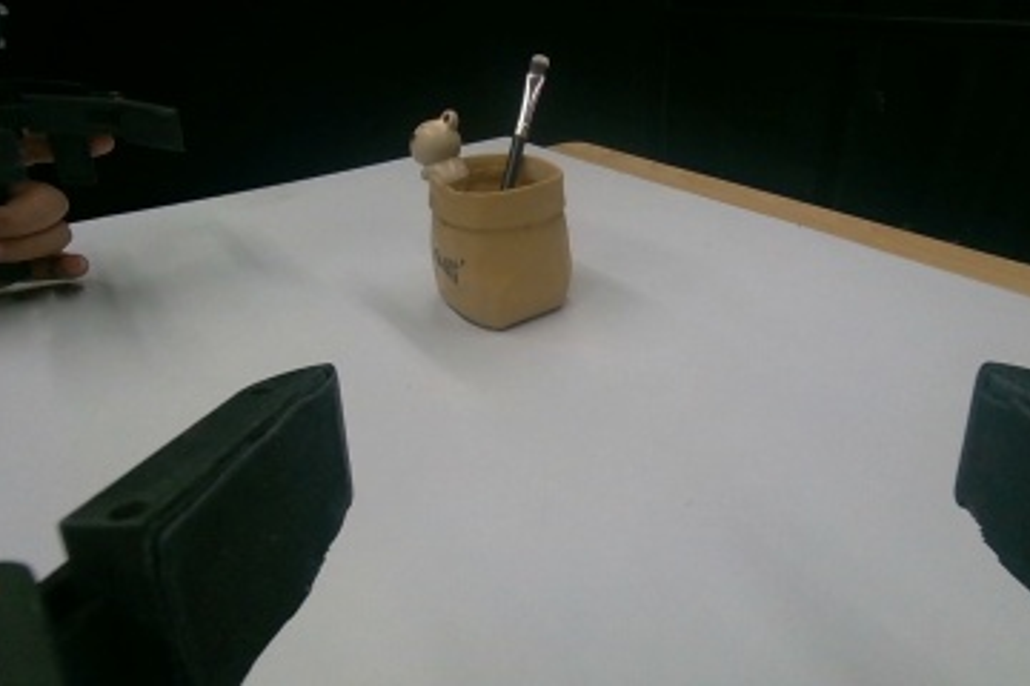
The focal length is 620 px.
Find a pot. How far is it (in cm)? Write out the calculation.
Position in the image: (502, 238)
Opposite edges: (434, 247), (568, 235)
Size in pixels = sqrt((568 - 434)**2 + (247 - 235)**2) = 135 px
Real size ~ 7.2 cm
Distance from the camera = focal length * real size / size in pixels = 620 * 7.2 / 135 = 33.1 cm
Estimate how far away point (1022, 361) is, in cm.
30.8
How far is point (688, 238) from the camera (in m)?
0.452
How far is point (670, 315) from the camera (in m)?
0.356
